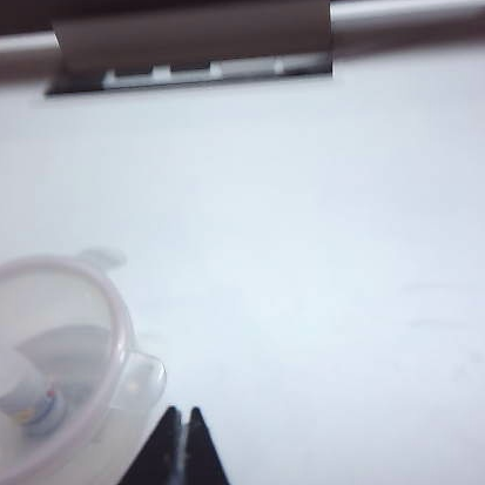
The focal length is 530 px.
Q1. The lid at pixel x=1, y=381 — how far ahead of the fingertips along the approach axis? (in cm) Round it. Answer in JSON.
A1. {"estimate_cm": 16}

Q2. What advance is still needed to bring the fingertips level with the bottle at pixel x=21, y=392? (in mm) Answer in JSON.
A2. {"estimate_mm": 161}

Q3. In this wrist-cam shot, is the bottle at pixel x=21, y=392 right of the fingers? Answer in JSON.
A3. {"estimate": false}

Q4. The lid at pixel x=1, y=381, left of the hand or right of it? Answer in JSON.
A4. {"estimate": "left"}

